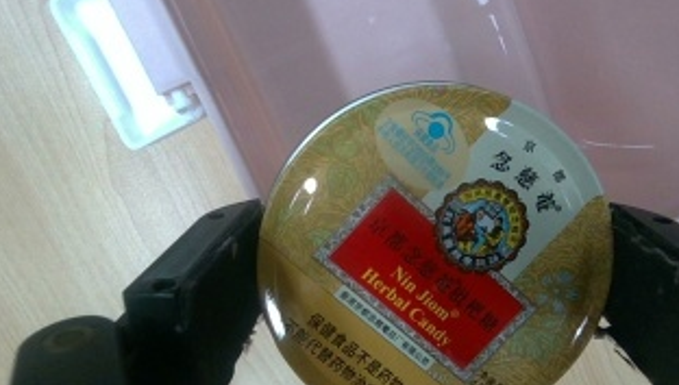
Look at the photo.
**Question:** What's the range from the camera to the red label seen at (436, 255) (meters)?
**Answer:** 0.083 meters

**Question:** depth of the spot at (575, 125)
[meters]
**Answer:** 0.232 meters

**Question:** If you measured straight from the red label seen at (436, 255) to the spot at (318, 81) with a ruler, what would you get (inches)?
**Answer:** 6.9 inches

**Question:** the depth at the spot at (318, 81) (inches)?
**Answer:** 9.5 inches

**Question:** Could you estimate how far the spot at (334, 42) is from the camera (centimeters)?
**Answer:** 24.0 centimeters

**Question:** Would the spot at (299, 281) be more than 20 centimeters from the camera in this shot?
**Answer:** no

